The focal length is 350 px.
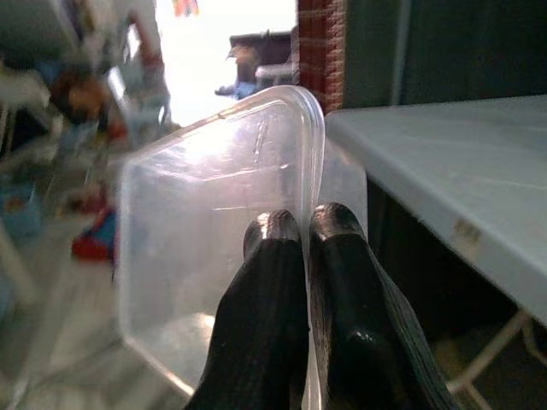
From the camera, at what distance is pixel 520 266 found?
9.36 inches

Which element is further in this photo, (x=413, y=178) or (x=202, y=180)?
(x=413, y=178)

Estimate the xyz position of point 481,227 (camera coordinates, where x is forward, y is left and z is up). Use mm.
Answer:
(270, -162, -21)

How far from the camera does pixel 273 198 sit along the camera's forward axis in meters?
0.133

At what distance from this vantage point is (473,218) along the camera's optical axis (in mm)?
279

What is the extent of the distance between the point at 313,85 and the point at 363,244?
67.1cm

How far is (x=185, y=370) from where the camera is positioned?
142 mm

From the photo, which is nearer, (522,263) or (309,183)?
(309,183)

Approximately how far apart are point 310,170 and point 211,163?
6.1 centimetres

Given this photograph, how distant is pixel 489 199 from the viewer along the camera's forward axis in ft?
0.992

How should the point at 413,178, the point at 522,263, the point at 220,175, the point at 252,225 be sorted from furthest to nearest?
the point at 413,178
the point at 522,263
the point at 220,175
the point at 252,225

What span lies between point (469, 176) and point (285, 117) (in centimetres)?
30.0

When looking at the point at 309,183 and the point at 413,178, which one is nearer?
the point at 309,183

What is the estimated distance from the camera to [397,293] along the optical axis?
6.6cm

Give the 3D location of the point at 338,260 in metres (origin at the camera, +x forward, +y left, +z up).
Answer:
(0.071, -0.013, -0.012)

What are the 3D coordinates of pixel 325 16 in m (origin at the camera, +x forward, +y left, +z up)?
(0.625, -0.093, 0.331)

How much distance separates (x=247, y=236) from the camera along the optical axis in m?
0.087

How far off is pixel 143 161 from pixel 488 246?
251 mm

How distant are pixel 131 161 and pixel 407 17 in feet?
2.029

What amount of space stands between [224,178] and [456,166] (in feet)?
1.003

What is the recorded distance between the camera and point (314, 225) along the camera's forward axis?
8.9 centimetres

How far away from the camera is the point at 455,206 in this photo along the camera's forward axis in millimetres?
298

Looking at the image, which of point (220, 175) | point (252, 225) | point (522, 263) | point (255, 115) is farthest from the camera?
point (522, 263)
